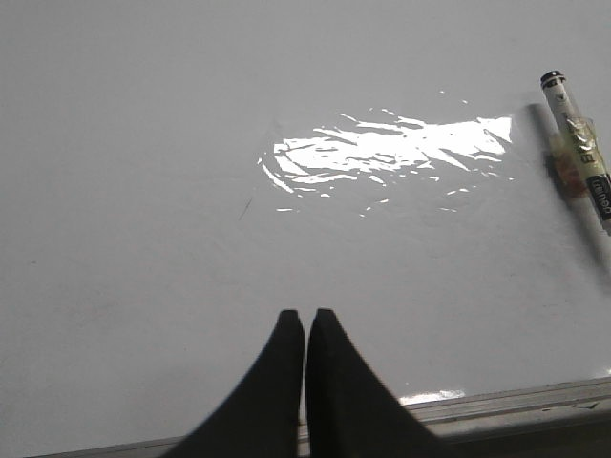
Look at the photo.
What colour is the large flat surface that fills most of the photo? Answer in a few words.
White or pale grey
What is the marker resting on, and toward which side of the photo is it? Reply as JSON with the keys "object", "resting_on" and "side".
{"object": "marker", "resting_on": "board", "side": "right"}
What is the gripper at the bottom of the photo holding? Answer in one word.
Nothing
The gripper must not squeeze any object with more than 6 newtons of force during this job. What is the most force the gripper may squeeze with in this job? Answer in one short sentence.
The gripper may squeeze with at most 6 newtons.
Which one is deeper in the image, the point at (90, 291) or the point at (158, 96)?
The point at (158, 96)
what is the distance from camera to the point at (137, 274) minus the distance to the point at (347, 387)
0.194 m
Tell me the distance from the viewpoint to the point at (410, 392).
0.260 m
